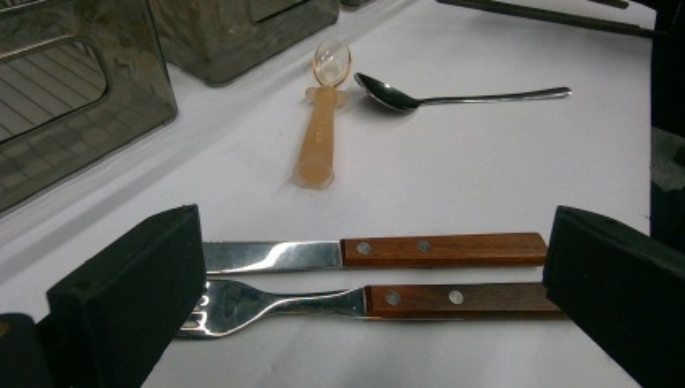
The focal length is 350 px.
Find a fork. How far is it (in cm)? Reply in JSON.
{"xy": [235, 303], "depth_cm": 14.0}
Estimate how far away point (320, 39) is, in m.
0.293
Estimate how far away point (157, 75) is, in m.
0.187
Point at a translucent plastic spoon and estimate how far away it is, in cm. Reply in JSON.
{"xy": [331, 63], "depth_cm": 26.3}
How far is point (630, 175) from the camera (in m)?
0.225
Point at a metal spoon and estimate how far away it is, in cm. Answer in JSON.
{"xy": [386, 94], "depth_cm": 23.4}
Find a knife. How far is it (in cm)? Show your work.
Location: (504, 248)
Edge pixels: (373, 238), (374, 267)
Size in pixels = sqrt((374 - 373)**2 + (267 - 238)**2) = 29 px
Physical size ~ 1.3 cm
Distance from the camera = focal length * physical size / size in pixels = 350 * 1.3 / 29 = 15.7 cm
